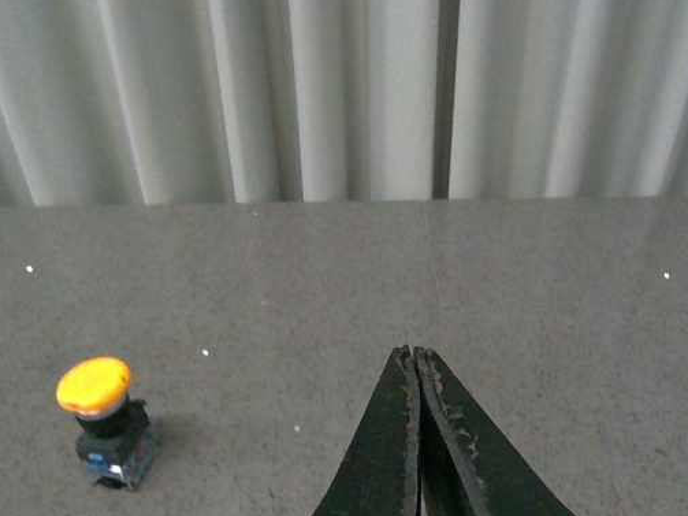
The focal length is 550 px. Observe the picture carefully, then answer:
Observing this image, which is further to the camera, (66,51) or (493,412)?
(66,51)

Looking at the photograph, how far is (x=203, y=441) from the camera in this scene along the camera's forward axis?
366 millimetres

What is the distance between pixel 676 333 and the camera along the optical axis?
439mm

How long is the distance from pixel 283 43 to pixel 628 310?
0.442 meters

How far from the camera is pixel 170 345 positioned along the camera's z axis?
0.450 metres

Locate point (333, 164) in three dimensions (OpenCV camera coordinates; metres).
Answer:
(-0.013, -0.114, 0.664)

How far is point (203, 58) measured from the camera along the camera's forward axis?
0.616 meters

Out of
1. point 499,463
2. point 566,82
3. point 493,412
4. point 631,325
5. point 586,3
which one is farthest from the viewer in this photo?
point 566,82

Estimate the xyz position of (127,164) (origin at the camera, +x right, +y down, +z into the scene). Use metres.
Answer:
(-0.273, -0.118, 0.685)

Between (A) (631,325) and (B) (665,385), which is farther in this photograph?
(A) (631,325)

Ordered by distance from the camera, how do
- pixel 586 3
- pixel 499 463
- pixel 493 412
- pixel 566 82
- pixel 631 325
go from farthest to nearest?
pixel 566 82, pixel 586 3, pixel 631 325, pixel 493 412, pixel 499 463

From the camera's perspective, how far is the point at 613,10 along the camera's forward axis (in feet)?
1.792

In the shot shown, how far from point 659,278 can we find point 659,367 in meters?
0.131

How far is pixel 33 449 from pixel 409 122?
18.67 inches

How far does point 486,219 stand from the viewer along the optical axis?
2.024 feet

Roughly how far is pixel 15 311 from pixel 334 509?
1.726 ft

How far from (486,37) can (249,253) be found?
0.336 meters

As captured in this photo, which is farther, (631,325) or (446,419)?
(631,325)

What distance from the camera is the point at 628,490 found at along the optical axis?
1.058ft

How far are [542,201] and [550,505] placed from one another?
63.2 cm

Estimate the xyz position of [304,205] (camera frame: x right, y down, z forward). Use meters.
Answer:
(-0.048, -0.063, 0.659)

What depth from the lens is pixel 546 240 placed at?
0.573m

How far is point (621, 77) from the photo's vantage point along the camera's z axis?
0.600 m
